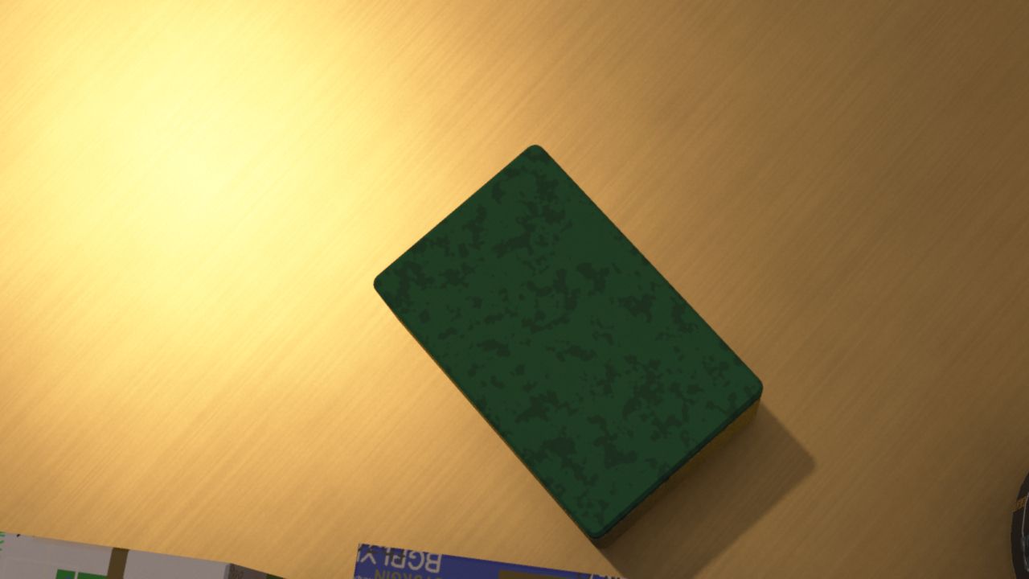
**Report the depth value at the sponge at x=571, y=345. Give it in cm. Tell me briefly.**
Along the camera's viewing axis, the sponge at x=571, y=345 is 39.0 cm out.

**From this vantage point, how far off is point x=491, y=258? Give it in cm. Tell me briefly.**
The depth of point x=491, y=258 is 39.8 cm.

**Measure how far point x=567, y=425 and the sponge at x=571, y=345 are from each other. Give it in cm. Tell me briefly.**
Taking depth into account, point x=567, y=425 and the sponge at x=571, y=345 are 2.0 cm apart.

**Measured from the camera, is point x=785, y=208 farther than point x=116, y=564? Answer yes or no.**
yes

**What depth would a depth sensor at the camera report for point x=662, y=388? Give it in cm. Tell me briefly.**
In camera coordinates, point x=662, y=388 has a depth of 38.5 cm.

